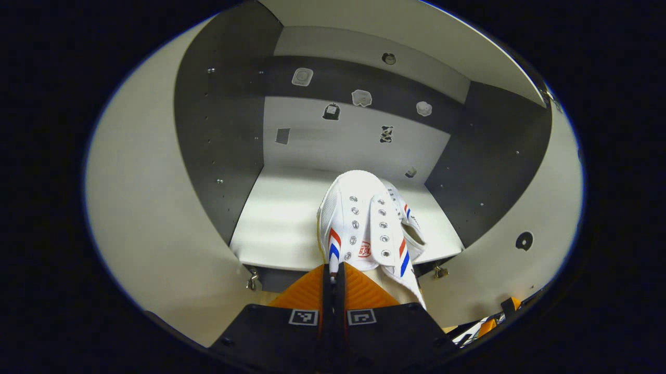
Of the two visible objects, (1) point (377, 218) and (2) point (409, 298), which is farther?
(1) point (377, 218)

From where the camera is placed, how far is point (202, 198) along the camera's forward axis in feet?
0.491

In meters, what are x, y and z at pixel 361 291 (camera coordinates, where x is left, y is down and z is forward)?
(-0.018, 0.070, 0.082)

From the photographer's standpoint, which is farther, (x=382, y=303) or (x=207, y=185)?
(x=207, y=185)

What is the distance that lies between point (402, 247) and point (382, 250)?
23 millimetres

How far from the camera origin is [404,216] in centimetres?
20.8

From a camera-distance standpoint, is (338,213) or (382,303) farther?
(338,213)

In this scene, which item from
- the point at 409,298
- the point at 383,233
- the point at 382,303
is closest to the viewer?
the point at 382,303

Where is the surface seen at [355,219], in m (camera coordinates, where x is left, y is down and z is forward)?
(-0.023, 0.034, 0.163)

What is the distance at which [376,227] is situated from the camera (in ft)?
0.507

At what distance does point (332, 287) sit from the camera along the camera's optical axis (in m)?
0.089

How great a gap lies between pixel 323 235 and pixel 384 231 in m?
0.059

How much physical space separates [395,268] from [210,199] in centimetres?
22.1

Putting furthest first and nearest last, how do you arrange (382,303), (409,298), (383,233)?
(383,233), (409,298), (382,303)

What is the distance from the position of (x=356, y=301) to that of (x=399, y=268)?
66 millimetres

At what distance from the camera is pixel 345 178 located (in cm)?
20.7

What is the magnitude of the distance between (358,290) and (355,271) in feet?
0.086

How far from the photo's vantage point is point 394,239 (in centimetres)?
14.6

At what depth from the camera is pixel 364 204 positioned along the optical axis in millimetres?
179

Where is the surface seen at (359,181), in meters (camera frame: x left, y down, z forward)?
(-0.035, -0.011, 0.207)

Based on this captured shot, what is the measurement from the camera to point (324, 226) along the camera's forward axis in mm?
159

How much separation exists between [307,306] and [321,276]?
0.126ft

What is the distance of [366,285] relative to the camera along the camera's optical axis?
8.8 cm
